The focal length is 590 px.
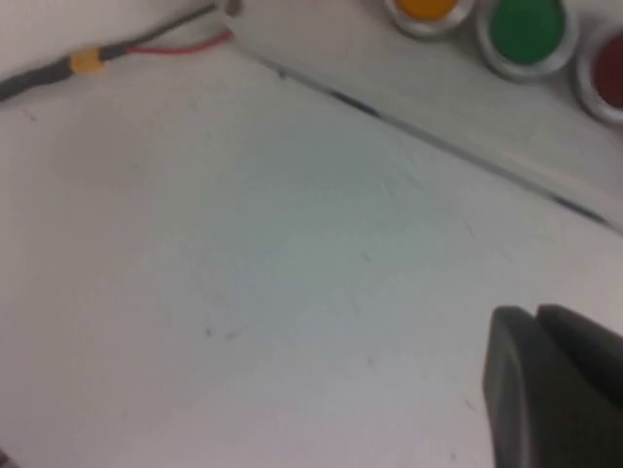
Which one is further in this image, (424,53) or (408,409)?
(408,409)

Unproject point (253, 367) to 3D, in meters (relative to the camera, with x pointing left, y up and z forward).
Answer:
(0.024, -0.060, 0.281)

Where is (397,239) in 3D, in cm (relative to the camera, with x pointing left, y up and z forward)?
(-4.3, 0.1, 26.7)

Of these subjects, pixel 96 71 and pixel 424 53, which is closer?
pixel 424 53

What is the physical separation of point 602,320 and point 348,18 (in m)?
0.164

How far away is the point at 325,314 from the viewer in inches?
10.78

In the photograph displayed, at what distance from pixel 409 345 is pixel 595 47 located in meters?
0.141

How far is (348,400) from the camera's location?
273 mm

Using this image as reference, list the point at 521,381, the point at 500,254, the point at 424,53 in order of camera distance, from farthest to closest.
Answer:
the point at 500,254
the point at 424,53
the point at 521,381

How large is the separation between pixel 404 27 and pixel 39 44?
19.1cm

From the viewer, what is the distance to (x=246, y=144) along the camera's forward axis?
0.279m

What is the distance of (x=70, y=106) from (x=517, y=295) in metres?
0.231

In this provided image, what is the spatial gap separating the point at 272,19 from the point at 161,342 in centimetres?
16.1

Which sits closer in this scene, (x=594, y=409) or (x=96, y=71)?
(x=594, y=409)

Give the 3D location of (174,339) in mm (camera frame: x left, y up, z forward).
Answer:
(63, -48, 288)

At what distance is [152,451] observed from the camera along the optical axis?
29.1 cm

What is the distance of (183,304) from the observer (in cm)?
28.7

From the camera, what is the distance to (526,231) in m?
0.257

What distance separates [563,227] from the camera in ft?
0.834

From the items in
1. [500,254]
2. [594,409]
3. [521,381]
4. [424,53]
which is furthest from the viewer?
[500,254]

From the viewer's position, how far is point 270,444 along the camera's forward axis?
280 millimetres

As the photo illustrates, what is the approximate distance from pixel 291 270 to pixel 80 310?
110 mm

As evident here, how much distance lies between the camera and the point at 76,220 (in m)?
0.296
